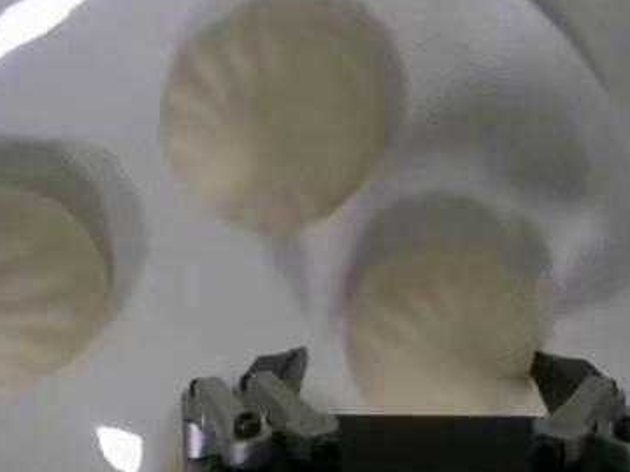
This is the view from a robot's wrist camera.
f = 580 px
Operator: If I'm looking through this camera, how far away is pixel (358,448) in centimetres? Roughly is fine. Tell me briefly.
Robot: 15 centimeters or so.
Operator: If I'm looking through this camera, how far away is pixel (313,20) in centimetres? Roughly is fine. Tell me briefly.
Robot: 21 centimeters or so.
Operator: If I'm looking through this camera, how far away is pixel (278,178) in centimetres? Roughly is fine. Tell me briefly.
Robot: 22 centimeters or so.
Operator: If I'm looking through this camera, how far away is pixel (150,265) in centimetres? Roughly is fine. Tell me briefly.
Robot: 25 centimeters or so.
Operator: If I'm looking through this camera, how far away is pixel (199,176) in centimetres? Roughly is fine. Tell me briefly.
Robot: 23 centimeters or so.
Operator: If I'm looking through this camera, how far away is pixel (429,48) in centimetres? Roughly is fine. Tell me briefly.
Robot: 21 centimeters or so.
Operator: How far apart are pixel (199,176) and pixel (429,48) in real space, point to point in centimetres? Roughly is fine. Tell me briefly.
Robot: Straight line: 10 centimeters.
